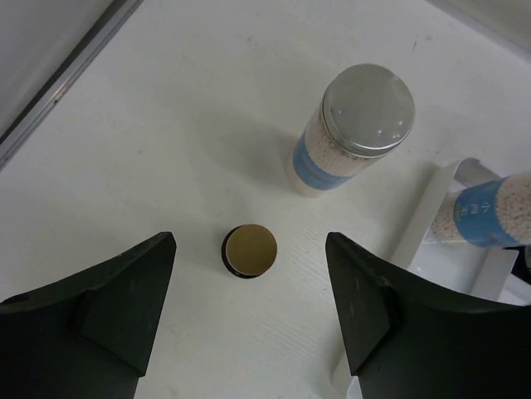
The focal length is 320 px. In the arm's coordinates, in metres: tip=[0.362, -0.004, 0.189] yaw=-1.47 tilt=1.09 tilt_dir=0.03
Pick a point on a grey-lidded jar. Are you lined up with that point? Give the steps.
Grey-lidded jar: pixel (363, 116)
Going straight down, the gripper lands at: (244, 245)
Gap right in the image ≈ 0.073 m
Gap up in the image ≈ 0.078 m
Image right, in the arm's axes = (cos(yaw), sin(yaw)) = (cos(-1.47), sin(-1.47)) = (0.101, -0.995)
Image up, in the arm's axes = (-sin(yaw), cos(yaw)) = (0.995, 0.101)
Move = gap right × image right + gap up × image up = 0.073 × (0.101, -0.995) + 0.078 × (0.995, 0.101) = (0.085, -0.065) m
Target = tip + move = (0.362, -0.004) + (0.085, -0.065) = (0.447, -0.069) m
Distance to move = √(0.085² + (-0.065)²) = 0.107 m
Lined up (within 0.02 m)? 0.107 ≥ 0.02, so no
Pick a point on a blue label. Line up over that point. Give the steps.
Blue label: pixel (476, 220)
Going straight down, the gripper lands at: (244, 245)
Gap right in the image ≈ 0.208 m
Gap up in the image ≈ 0.027 m
Image right, in the arm's axes = (cos(yaw), sin(yaw)) = (cos(-1.47), sin(-1.47)) = (0.101, -0.995)
Image up, in the arm's axes = (-sin(yaw), cos(yaw)) = (0.995, 0.101)
Move = gap right × image right + gap up × image up = 0.208 × (0.101, -0.995) + 0.027 × (0.995, 0.101) = (0.048, -0.204) m
Target = tip + move = (0.362, -0.004) + (0.048, -0.204) = (0.410, -0.208) m
Distance to move = √(0.048² + (-0.204)²) = 0.210 m
Lined up to begin with (within 0.02 m)? 0.210 ≥ 0.02, so no
